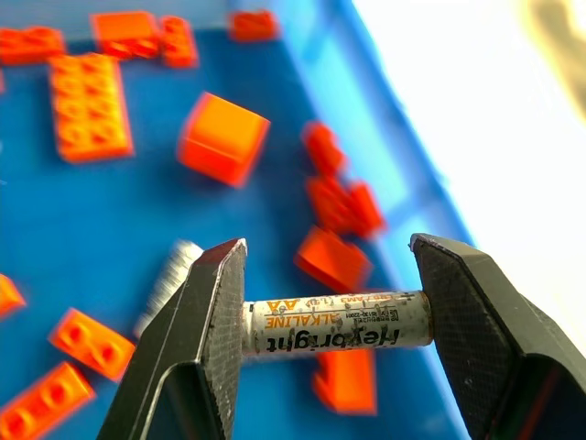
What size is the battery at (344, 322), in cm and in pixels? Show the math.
Physical size: about 4.8 cm
Endpoints: (244, 330), (430, 317)
Size in pixels = sqrt((430 - 244)^2 + (330 - 317)^2) = 186 px
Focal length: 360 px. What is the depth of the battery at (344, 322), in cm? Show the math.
Distance = focal length * physical size / size in pixels = 360 * 4.8 / 186 = 9.3 cm
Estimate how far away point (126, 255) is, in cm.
16.3
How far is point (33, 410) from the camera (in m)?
0.129
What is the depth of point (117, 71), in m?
0.195
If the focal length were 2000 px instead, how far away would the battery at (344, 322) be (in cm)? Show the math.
Distance = focal length * physical size / size in pixels = 2000 * 4.8 / 186 = 51.6 cm
